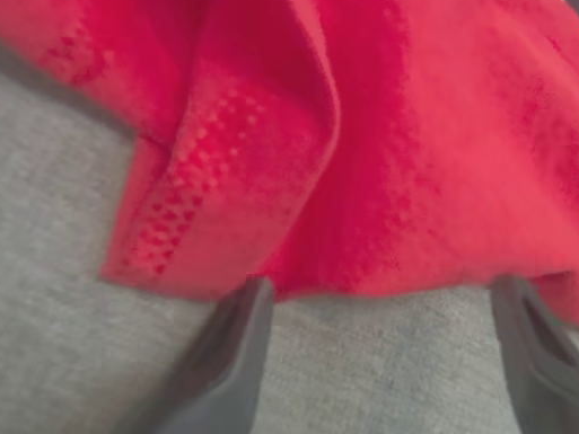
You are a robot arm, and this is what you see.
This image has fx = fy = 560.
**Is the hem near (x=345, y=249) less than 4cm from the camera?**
Nope.

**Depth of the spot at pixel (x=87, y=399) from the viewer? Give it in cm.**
About 8.5cm.

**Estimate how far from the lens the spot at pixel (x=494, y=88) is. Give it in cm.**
About 11.0cm.

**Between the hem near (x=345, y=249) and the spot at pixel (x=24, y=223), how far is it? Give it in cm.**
About 4.8cm.

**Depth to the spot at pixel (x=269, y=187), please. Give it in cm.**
About 8.5cm.

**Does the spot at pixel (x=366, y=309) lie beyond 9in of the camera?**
Nope.

